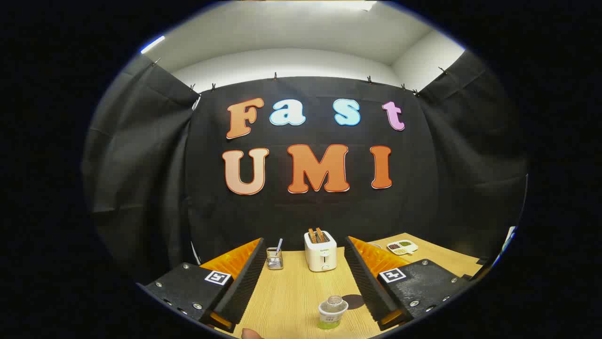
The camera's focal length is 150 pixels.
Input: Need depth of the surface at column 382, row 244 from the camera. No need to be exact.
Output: ~30 inches
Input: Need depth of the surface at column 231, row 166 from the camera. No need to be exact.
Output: ~33 inches
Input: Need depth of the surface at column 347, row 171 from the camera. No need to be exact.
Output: ~35 inches
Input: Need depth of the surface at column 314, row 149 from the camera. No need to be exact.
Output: ~35 inches
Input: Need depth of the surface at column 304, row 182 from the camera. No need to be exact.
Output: ~34 inches
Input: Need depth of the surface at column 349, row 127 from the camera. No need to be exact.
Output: ~37 inches
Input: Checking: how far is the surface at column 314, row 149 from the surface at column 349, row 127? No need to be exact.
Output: ~12 inches
